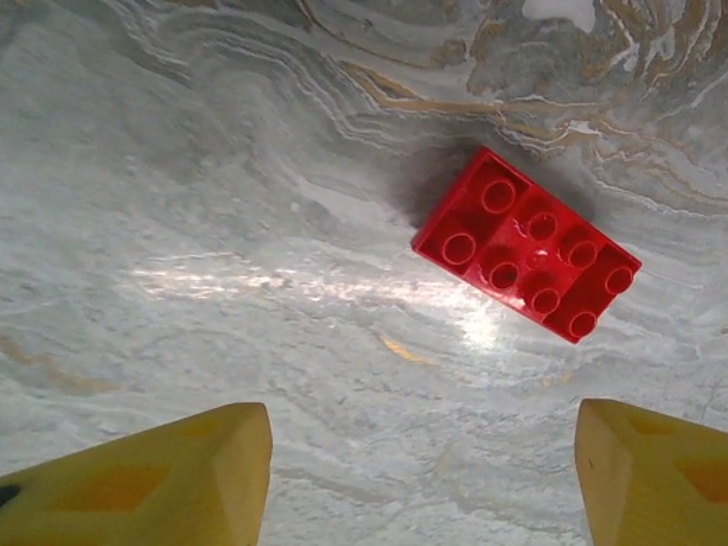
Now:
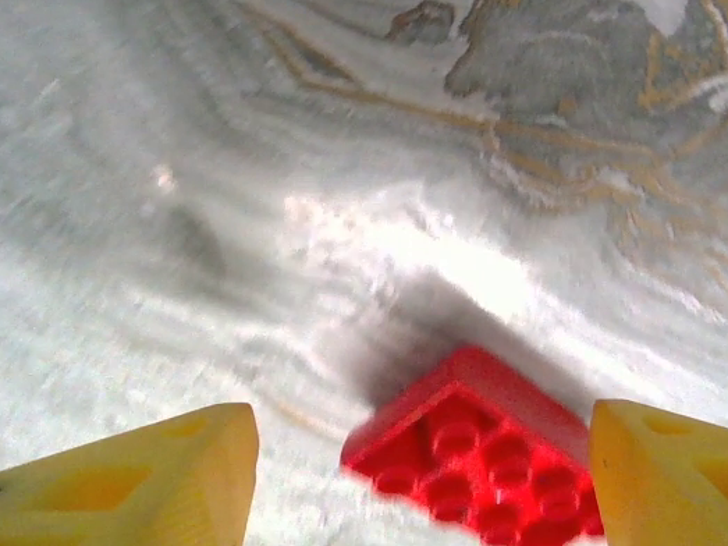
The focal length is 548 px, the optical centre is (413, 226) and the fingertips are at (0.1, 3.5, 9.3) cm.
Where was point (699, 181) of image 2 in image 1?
[631, 118]
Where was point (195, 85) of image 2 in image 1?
[321, 118]
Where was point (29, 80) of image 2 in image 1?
[222, 135]
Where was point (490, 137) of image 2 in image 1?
[499, 115]
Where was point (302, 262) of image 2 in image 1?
[395, 226]
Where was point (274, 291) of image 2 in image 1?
[379, 251]
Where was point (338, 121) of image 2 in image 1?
[408, 123]
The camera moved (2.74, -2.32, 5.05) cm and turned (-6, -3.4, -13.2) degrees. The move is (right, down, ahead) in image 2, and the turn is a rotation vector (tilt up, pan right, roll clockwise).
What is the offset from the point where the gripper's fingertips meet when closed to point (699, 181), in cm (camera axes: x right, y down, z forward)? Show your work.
Match in image 1: (631, 118)
Lens distortion: small
With the camera's turn undone = (631, 118) rotated by (6, 3.4, 13.2) degrees = (702, 113)
Shift in y = 113 − 181 = -68 px
Pixels from centre = 113 − 226 = -113 px
Depth = (focal length × move down − pixels from centre × move ahead) / shift = (548 × (-2.32) − (-113) × 5.05) / (-68) = (-1271.36 − (-570.65)) / (-68) = -700.71 / (-68) = 10.3 cm
Right of the camera = (x − centre x) × depth / focal length = (699 − 413) × 10.3 / 548 = 5.4 cm
Down from the camera = (y − centre y) × depth / focal length = (181 − 226) × 10.3 / 548 = -0.8 cm
From the fingertips = (right, down, depth) − fingertips = (5.4, -0.8, 10.3) − (0.1, 3.5, 9.3) = (5.3, -4.3, 1.0) cm
Between the fingers? no
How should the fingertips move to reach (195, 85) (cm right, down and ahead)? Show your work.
Match in image 1: (321, 118)
Lens distortion: small
With the camera's turn undone = (321, 118) rotated by (6, 3.4, 13.2) degrees = (386, 43)
Shift in x = 386 − 195 = 191 px
Pixels from centre = 386 − 413 = -27 px
Depth = (focal length × move right − pixels from centre × move ahead) / shift = (548 × 2.74 − (-27) × 5.05) / 191 = (1501.52 − (-136.35)) / 191 = 1637.87 / 191 = 8.6 cm
Right of the camera = (x − centre x) × depth / focal length = (195 − 413) × 8.6 / 548 = -3.4 cm
Down from the camera = (y − centre y) × depth / focal length = (85 − 226) × 8.6 / 548 = -2.2 cm
From the fingertips = (right, down, depth) − fingertips = (-3.4, -2.2, 8.6) − (0.1, 3.5, 9.3) = (-3.5, -5.7, -0.7) cm
Between the fingers? no
